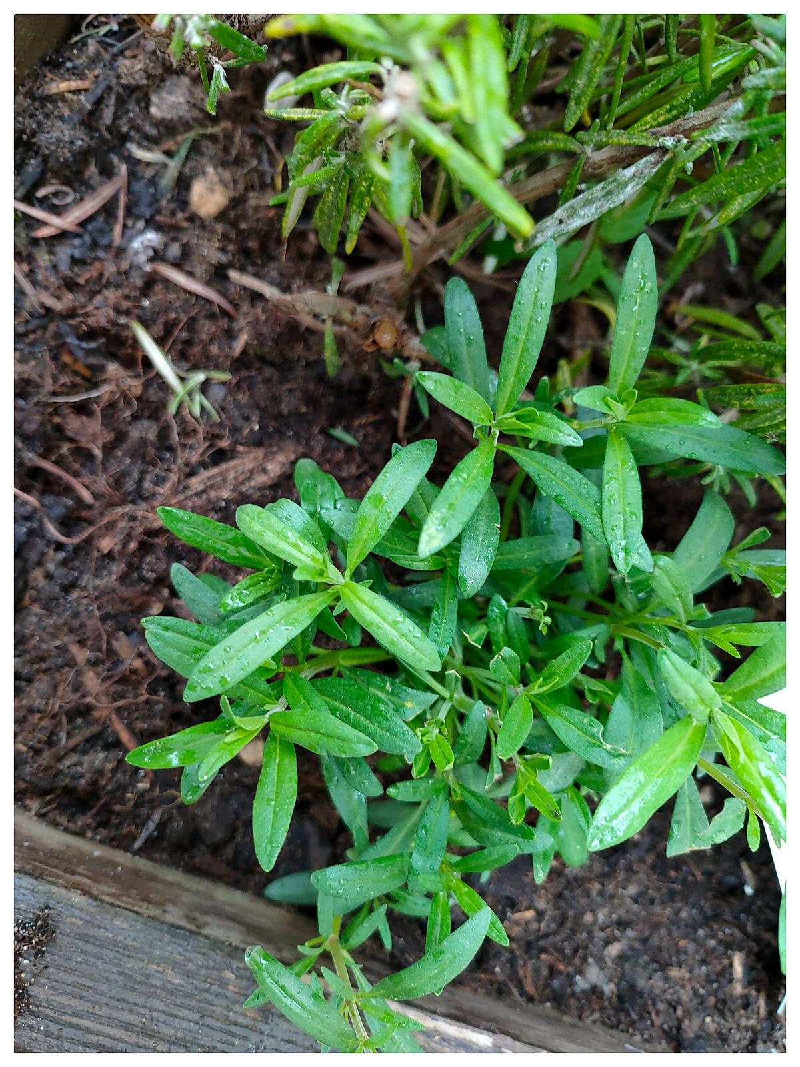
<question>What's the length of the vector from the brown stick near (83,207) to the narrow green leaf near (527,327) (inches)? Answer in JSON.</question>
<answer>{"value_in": 4.7}</answer>
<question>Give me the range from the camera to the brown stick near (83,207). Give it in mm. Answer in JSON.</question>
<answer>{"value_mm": 206}</answer>
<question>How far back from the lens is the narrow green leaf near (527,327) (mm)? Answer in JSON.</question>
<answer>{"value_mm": 154}</answer>
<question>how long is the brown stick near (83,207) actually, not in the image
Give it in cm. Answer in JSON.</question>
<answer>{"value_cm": 2.5}</answer>
